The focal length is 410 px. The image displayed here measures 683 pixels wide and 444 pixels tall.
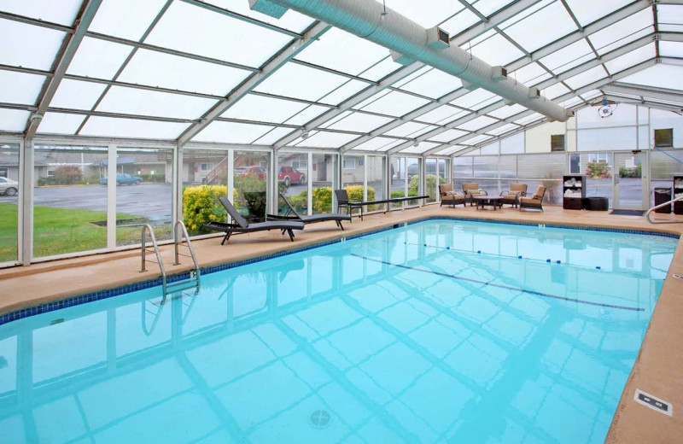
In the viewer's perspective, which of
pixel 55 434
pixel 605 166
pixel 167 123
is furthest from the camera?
pixel 605 166

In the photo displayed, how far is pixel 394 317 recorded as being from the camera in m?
4.61

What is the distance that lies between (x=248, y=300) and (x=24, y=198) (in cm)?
372

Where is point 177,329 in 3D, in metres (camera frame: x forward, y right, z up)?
(4.33, -1.75, -1.14)

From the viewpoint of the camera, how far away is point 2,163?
19.2 feet

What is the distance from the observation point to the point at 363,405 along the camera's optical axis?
2863mm

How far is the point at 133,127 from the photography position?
6848mm

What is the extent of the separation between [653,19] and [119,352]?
10.3 m

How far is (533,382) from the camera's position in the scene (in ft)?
10.4

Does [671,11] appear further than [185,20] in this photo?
Yes

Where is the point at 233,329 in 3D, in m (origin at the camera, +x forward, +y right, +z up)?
(4.34, -1.15, -1.14)

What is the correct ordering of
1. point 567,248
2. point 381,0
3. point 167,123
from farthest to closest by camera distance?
point 567,248 → point 167,123 → point 381,0

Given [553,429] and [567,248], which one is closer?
[553,429]

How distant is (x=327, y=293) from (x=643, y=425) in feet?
13.1

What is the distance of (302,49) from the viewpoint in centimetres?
581

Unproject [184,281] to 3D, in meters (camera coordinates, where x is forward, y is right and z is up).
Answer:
(5.79, -2.23, -0.84)

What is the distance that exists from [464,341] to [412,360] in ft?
2.25

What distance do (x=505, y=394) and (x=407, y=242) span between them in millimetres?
6453

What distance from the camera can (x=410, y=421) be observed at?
267 cm

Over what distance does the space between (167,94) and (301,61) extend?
2088 mm

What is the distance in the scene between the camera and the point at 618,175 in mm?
14016

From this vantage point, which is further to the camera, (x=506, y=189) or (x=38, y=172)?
(x=506, y=189)

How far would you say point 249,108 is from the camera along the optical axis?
7340mm
